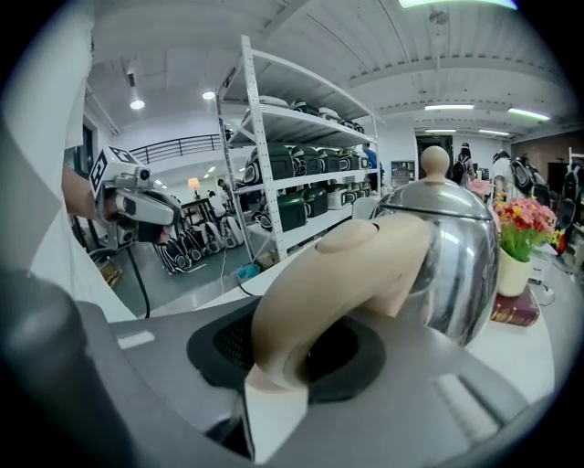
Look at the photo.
Between the point at [327, 172] and the point at [383, 154], the one more in the foreground is the point at [327, 172].
The real-world distance between the point at [383, 154] and the point at [283, 132] is approximately 5.0 m.
The z-distance from the camera to the point at [283, 132] is 1.0 m.
